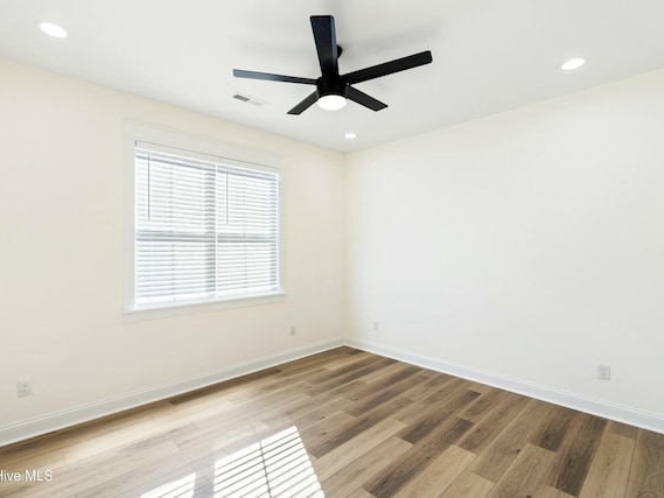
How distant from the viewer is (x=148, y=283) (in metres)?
2.99

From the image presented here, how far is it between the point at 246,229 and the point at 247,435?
6.83ft

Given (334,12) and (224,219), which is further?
(224,219)

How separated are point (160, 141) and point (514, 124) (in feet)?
11.1

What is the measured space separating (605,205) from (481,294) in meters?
1.29

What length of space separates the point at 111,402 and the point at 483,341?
139 inches

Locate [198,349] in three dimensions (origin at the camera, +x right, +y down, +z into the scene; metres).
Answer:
(-1.34, 1.01, 3.29)

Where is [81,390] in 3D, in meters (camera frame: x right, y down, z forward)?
(-2.01, 1.13, 2.59)

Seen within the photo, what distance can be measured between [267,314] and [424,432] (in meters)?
2.08

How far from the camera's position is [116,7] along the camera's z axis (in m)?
1.84

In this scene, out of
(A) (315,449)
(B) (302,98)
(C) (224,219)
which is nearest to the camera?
(A) (315,449)

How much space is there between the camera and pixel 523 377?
3.24m

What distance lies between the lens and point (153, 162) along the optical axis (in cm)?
302

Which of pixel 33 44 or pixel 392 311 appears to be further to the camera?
pixel 392 311

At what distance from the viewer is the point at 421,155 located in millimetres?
3999

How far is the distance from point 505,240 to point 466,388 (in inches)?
59.8

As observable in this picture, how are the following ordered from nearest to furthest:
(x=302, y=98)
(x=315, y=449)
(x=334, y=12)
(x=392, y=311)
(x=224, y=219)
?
(x=334, y=12)
(x=315, y=449)
(x=302, y=98)
(x=224, y=219)
(x=392, y=311)

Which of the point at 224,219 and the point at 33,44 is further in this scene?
the point at 224,219

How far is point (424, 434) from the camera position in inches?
99.1

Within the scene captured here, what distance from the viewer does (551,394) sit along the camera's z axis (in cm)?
307

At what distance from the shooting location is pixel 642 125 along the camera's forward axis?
2682 mm

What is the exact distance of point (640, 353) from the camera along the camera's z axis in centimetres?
269

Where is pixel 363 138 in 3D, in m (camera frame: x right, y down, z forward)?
(0.38, -1.37, 4.13)
